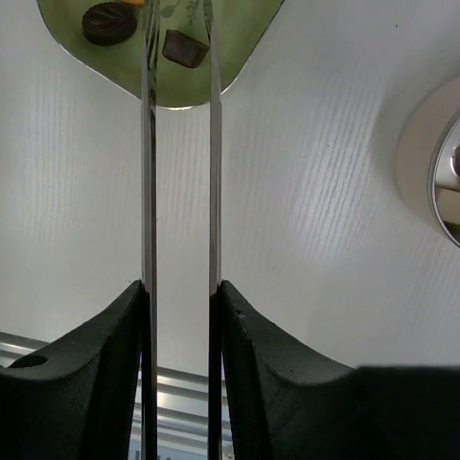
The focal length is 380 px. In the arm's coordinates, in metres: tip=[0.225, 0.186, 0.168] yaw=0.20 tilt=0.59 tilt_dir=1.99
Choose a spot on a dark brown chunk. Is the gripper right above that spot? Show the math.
Dark brown chunk: at (182, 50)
Where the gripper would land: (212, 201)
Error right in the picture ≈ -0.020 m
Error up in the picture ≈ 0.105 m
Picture right, in the arm's axes = (cos(yaw), sin(yaw)) = (cos(0.20), sin(0.20)) = (0.980, 0.199)
Picture up, in the arm's axes = (-sin(yaw), cos(yaw)) = (-0.199, 0.980)
Move = error right × picture right + error up × picture up = -0.020 × (0.980, 0.199) + 0.105 × (-0.199, 0.980) = (-0.040, 0.099) m
New position = tip + move = (0.225, 0.186) + (-0.040, 0.099) = (0.185, 0.285) m
Length of the move = √((-0.040)² + 0.099²) = 0.107 m
Lined up (within 0.02 m)? 0.107 ≥ 0.02, so no
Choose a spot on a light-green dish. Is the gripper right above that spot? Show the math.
Light-green dish: at (241, 19)
Where the gripper would land: (212, 201)
Error right in the picture ≈ 0.017 m
Error up in the picture ≈ 0.126 m
Picture right, in the arm's axes = (cos(yaw), sin(yaw)) = (cos(0.20), sin(0.20)) = (0.980, 0.199)
Picture up, in the arm's axes = (-sin(yaw), cos(yaw)) = (-0.199, 0.980)
Move = error right × picture right + error up × picture up = 0.017 × (0.980, 0.199) + 0.126 × (-0.199, 0.980) = (-0.008, 0.127) m
New position = tip + move = (0.225, 0.186) + (-0.008, 0.127) = (0.217, 0.313) m
Length of the move = √((-0.008)² + 0.127²) = 0.127 m
Lined up (within 0.02 m)? 0.127 ≥ 0.02, so no
